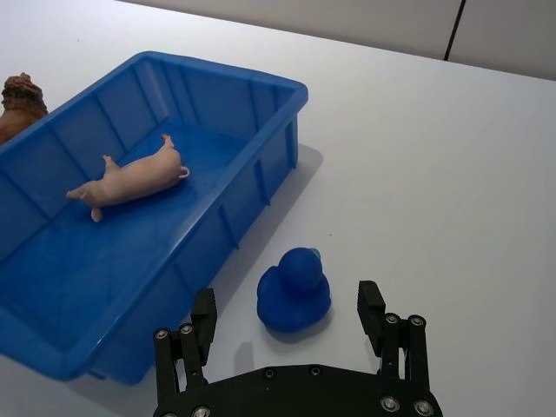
Edge to edge, the blue toy near x=294, y=288 spans 4 cm.
In camera coordinates, the blue toy near x=294, y=288 has a depth of 20 cm.
